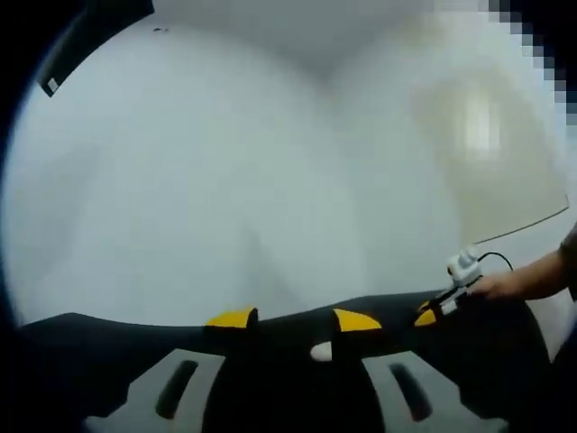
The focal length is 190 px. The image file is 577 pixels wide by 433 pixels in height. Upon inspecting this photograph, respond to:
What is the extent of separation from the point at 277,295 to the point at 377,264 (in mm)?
533

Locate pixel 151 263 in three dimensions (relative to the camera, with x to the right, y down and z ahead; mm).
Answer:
(-393, 114, 411)

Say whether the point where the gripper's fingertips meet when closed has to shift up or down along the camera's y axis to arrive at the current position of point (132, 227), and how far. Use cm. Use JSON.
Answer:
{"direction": "up", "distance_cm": 3.6}

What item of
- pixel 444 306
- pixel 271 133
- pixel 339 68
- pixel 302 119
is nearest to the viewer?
pixel 444 306

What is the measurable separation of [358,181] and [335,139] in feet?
1.029

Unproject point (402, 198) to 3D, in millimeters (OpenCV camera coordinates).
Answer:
(507, -111, 790)

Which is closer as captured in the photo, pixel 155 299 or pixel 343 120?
pixel 155 299

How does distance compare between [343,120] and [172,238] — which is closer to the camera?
[172,238]

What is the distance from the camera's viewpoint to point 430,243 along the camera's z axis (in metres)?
0.666

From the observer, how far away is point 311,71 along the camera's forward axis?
1.193 meters

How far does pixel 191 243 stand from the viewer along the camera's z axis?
499mm

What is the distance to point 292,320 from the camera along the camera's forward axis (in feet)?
1.747

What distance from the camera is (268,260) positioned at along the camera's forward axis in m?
0.640

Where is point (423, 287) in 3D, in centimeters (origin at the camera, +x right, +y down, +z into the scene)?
(56.6, 28.4, 66.5)

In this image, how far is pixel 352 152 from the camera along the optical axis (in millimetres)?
1023

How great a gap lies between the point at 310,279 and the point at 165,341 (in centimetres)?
56.3

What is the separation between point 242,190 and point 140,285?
45.9 cm

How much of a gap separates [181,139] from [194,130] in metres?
0.064

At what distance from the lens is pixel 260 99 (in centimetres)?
79.4

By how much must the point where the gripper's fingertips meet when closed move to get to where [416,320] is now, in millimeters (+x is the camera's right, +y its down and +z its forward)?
(271, 166, 194)

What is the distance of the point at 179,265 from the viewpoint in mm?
462

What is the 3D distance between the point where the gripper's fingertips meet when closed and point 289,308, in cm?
57.8

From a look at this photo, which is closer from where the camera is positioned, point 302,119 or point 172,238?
point 172,238

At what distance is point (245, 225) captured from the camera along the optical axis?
62.0 centimetres

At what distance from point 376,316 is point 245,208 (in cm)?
53.4

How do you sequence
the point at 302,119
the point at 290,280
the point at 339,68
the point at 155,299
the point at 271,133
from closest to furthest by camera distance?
1. the point at 155,299
2. the point at 290,280
3. the point at 271,133
4. the point at 302,119
5. the point at 339,68

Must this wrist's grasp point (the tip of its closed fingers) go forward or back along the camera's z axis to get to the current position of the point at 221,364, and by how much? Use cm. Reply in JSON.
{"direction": "back", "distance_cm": 7.5}
